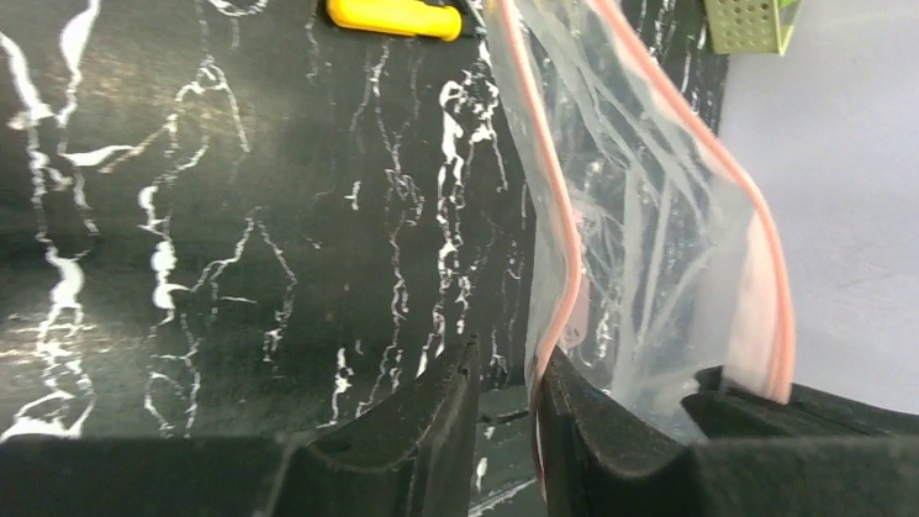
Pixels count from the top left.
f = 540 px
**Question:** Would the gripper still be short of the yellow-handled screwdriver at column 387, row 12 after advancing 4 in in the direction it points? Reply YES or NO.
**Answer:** YES

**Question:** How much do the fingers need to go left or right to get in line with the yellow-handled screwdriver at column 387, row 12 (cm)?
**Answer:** 6.4 cm to the left

